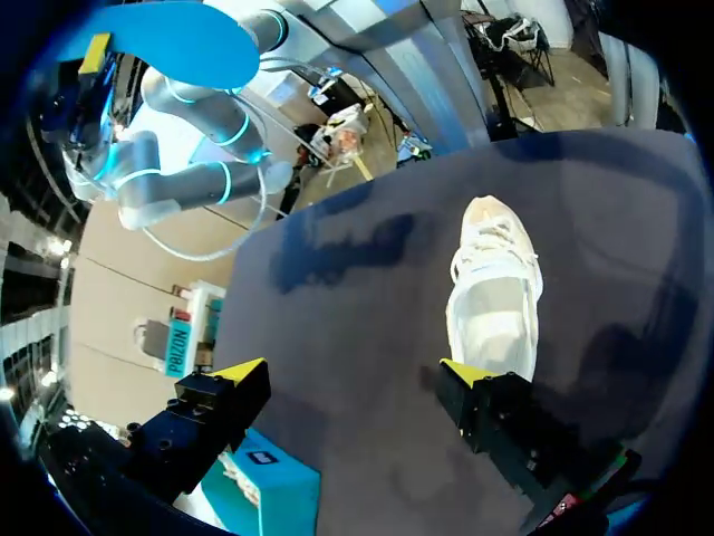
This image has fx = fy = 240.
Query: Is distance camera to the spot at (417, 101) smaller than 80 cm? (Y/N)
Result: Y
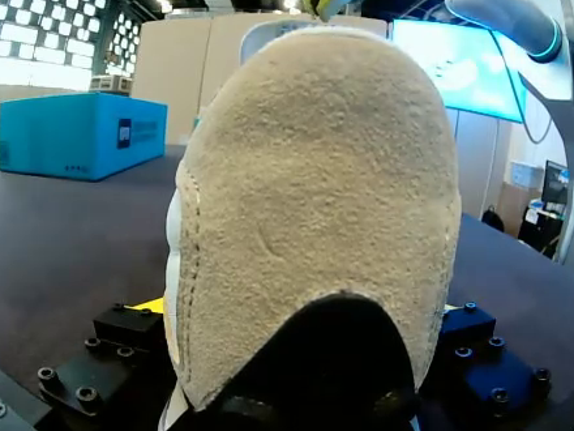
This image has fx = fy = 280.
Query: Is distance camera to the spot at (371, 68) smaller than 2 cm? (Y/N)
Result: N
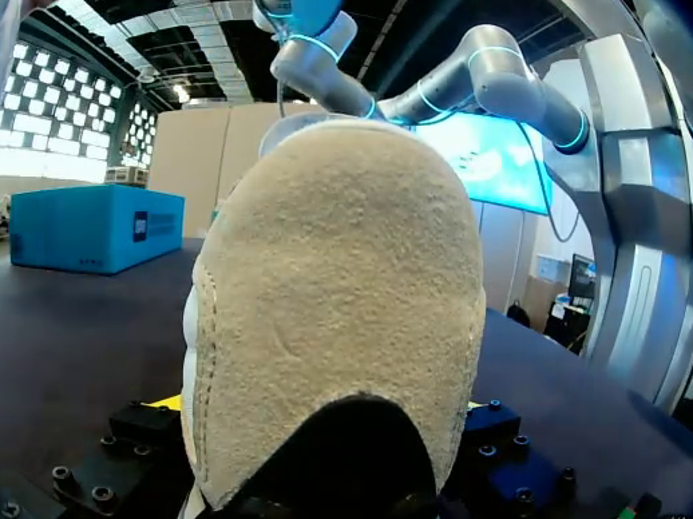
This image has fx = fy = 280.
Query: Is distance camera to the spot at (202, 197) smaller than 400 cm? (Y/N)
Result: Y
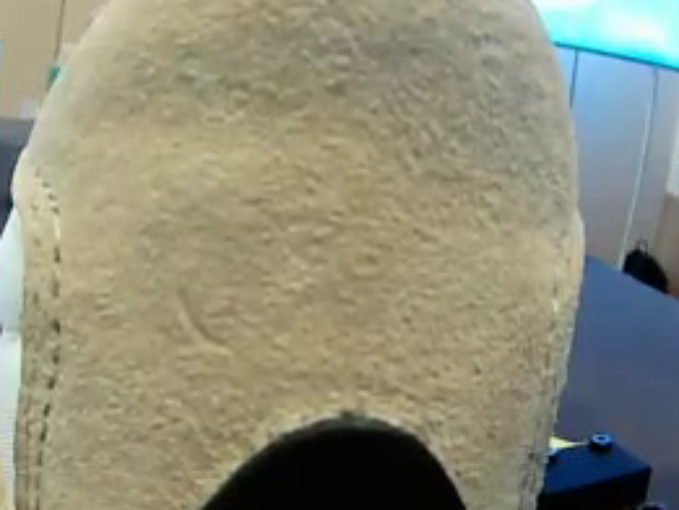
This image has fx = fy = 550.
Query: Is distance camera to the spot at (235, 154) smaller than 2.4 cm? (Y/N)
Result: N
